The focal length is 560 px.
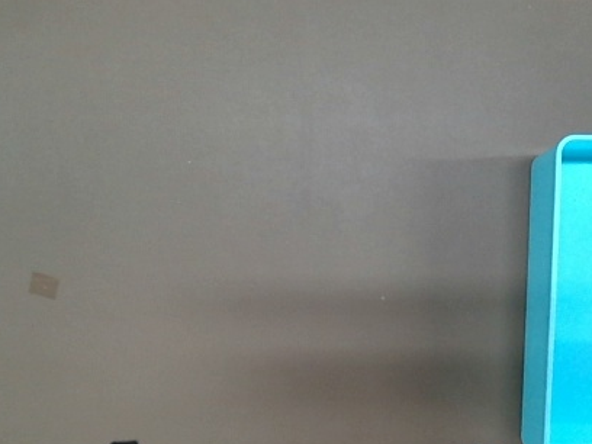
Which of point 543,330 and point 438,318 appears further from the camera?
point 438,318

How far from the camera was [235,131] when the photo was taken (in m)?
0.570

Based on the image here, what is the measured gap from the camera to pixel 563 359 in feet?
1.764

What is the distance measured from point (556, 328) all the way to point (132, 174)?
454 millimetres

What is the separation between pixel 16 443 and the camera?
0.611 meters

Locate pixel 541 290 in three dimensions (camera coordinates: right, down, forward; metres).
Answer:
(0.220, 0.062, 0.482)

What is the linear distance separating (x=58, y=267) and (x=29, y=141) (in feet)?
0.428

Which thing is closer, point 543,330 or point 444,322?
point 543,330

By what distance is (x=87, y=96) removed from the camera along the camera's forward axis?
58.7 centimetres

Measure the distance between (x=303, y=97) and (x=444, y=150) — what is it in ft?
0.483

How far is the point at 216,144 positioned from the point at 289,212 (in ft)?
0.324

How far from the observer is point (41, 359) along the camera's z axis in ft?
1.982

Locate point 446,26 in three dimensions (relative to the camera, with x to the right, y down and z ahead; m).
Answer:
(0.146, -0.188, 0.541)

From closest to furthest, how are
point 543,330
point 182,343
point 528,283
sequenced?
point 543,330 < point 528,283 < point 182,343

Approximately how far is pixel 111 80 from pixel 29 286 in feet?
0.747

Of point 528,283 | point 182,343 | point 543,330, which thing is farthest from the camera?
point 182,343

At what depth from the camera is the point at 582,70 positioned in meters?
0.526

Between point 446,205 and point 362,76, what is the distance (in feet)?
0.495

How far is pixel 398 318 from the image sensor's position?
557 mm

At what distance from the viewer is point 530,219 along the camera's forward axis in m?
0.536

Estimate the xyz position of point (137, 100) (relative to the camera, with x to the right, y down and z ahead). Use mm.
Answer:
(-156, -119, 581)

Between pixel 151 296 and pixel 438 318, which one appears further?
pixel 151 296

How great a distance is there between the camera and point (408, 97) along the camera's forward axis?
548mm
